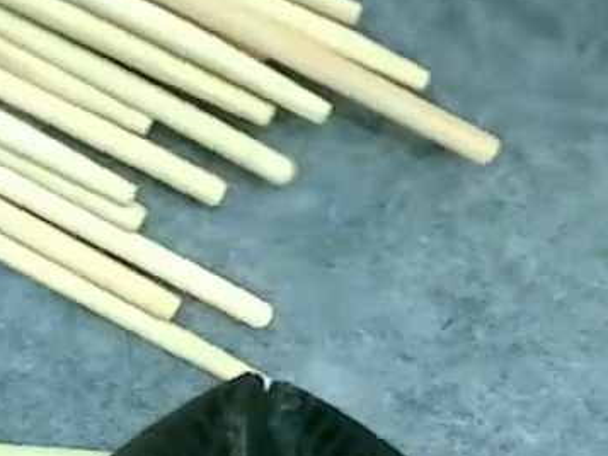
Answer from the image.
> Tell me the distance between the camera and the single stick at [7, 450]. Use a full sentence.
Seen from the camera, the single stick at [7, 450] lies at a depth of 16.9 centimeters.
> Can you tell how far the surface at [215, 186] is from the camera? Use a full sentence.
The surface at [215, 186] sits 14.5 centimeters from the camera.
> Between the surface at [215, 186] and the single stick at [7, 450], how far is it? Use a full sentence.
As the crow flies, the single stick at [7, 450] to the surface at [215, 186] is 7.8 centimeters.
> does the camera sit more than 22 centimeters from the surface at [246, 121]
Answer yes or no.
no
